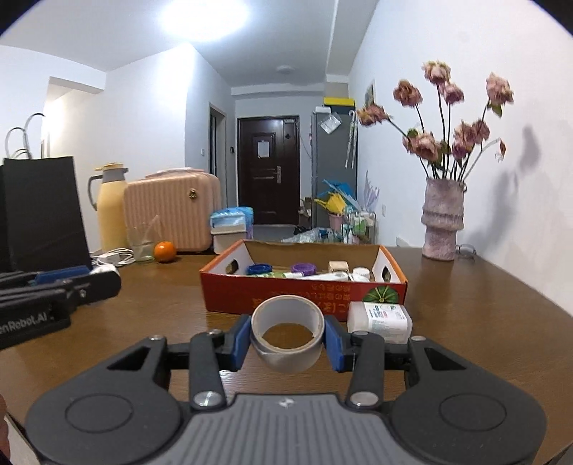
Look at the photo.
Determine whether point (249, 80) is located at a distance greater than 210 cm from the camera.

yes

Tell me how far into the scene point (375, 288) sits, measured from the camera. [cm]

I'd say 37.2 cm.

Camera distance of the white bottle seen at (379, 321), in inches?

I'd estimate 12.7 in.

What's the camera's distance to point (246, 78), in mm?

Its depth is about 3704 mm.

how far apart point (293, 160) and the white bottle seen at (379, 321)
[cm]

Approximately 475.6 cm.

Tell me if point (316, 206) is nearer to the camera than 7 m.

yes

